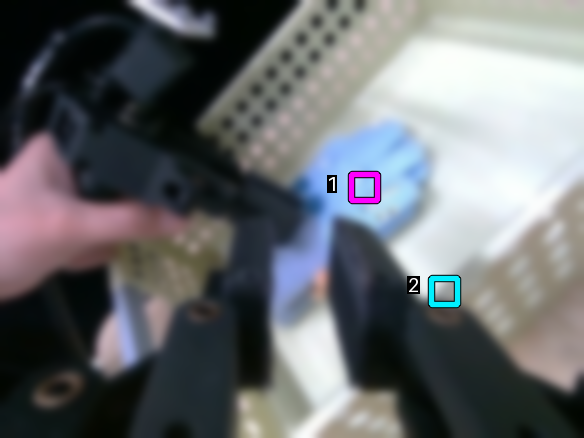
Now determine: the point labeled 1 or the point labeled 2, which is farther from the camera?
The point labeled 1.
